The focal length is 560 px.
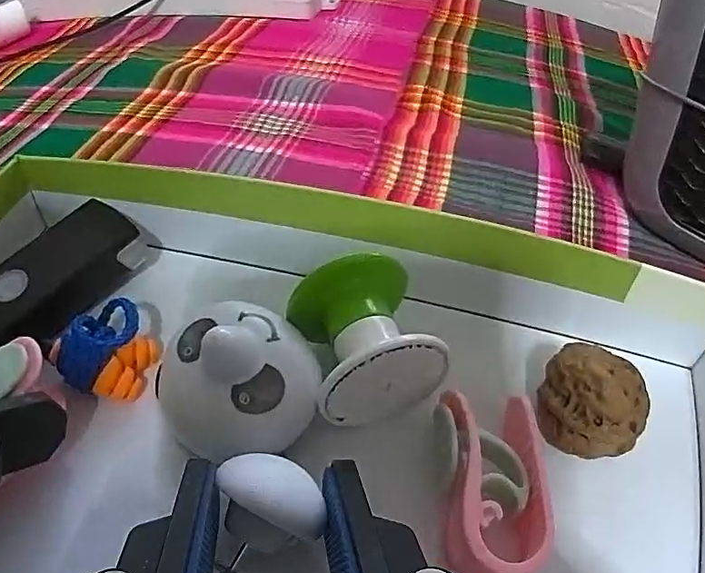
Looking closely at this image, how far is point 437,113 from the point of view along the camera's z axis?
0.838 feet

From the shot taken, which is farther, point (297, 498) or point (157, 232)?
point (157, 232)

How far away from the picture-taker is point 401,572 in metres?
0.082

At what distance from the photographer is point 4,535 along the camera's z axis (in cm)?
11.2

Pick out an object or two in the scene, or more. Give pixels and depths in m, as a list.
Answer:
- small white mushroom-shaped pin [271, 491]: 0.105 m
- walnut [593, 400]: 0.122 m

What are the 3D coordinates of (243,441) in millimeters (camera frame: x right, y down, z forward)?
(-25, 36, 123)

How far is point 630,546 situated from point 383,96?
22.0cm

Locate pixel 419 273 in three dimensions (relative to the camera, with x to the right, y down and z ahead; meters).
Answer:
(0.020, -0.004, 0.162)

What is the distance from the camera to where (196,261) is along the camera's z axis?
17.8 centimetres

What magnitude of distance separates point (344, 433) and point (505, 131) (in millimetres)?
172

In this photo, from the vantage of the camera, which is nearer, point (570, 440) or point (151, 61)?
point (570, 440)

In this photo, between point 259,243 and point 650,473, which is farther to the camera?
point 259,243

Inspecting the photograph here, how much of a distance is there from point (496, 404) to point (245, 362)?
0.228ft

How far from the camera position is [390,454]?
0.450ft

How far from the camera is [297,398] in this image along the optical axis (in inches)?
4.97

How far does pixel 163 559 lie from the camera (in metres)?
0.077

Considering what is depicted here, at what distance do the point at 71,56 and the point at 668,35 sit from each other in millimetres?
334

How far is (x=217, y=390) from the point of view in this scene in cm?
12.7
